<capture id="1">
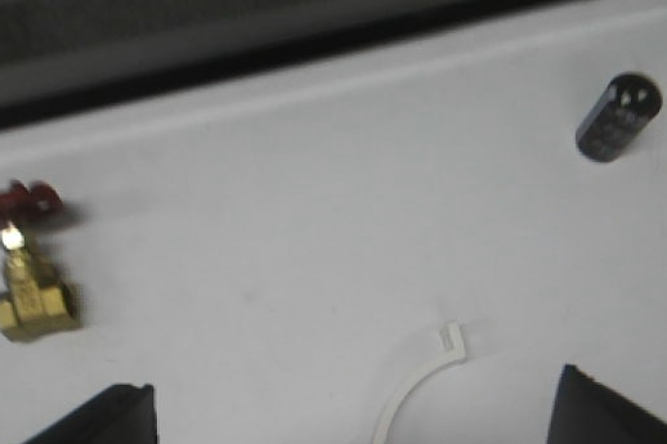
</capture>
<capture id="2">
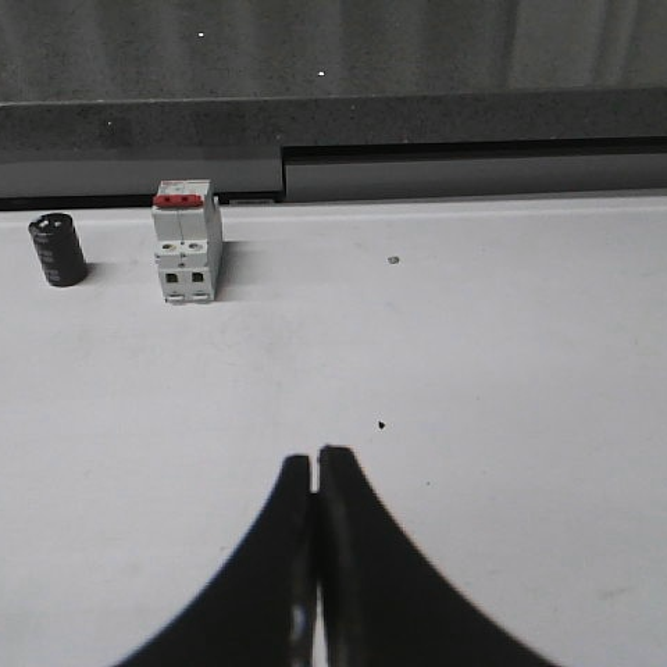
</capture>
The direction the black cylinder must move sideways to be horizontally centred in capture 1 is left.
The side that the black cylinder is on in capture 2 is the left.
